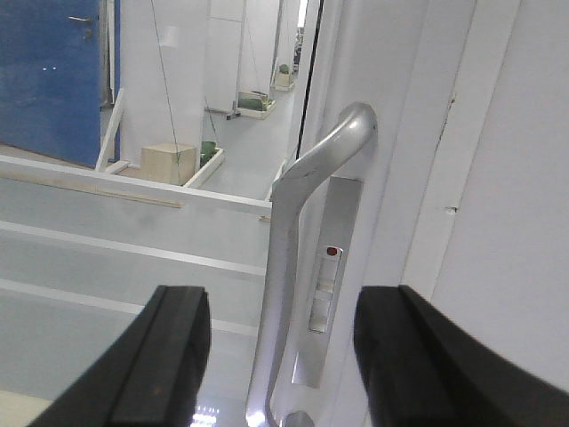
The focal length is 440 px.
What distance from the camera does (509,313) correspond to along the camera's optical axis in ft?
1.28

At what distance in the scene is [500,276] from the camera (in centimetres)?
38.1

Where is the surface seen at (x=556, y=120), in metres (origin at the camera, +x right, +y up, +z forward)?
(0.205, 0.060, 0.333)

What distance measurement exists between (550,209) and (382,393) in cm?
33.9

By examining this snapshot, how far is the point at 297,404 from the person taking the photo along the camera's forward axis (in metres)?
0.42

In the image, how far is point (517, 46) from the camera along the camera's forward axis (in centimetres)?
31.8

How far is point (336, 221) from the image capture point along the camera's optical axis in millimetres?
370

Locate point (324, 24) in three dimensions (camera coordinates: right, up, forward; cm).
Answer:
(3.2, 13.1, 33.1)

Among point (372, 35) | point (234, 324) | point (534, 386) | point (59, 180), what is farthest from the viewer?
point (234, 324)

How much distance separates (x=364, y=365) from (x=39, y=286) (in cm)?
42.7

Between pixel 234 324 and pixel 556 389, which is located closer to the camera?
pixel 556 389

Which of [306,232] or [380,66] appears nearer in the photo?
[380,66]

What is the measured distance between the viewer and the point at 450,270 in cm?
38.4

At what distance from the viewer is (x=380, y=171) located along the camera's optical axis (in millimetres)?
351

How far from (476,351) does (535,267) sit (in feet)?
1.12

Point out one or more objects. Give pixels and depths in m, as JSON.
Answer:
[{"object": "handle", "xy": [284, 240], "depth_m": 0.327}]

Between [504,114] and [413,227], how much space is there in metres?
0.11

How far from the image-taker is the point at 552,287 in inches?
14.96
